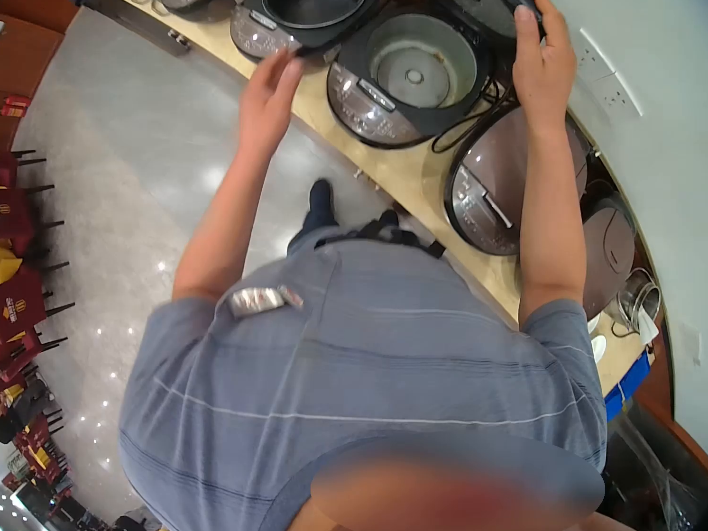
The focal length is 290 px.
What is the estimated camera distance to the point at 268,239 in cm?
136.6

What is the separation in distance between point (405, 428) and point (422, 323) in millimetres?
106

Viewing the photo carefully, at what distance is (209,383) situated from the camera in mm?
187

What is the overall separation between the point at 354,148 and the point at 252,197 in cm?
29.2

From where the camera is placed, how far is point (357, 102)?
0.399 metres

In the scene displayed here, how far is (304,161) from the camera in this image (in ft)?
4.393

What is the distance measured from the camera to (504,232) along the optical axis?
17.22 inches

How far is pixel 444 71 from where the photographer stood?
19.06 inches

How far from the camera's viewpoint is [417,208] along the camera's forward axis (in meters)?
0.606

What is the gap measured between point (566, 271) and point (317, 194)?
1184 millimetres

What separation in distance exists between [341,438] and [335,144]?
1.832 ft

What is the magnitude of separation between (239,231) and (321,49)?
355mm

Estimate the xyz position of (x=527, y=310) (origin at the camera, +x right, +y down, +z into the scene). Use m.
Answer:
(0.234, 0.064, 0.341)

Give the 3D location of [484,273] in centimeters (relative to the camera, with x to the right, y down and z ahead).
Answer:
(30.4, 2.1, 63.0)

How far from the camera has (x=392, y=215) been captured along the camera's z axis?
1370 mm

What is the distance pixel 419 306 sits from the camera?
0.275 meters

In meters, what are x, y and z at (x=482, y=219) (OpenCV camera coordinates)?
(0.207, -0.072, 0.433)
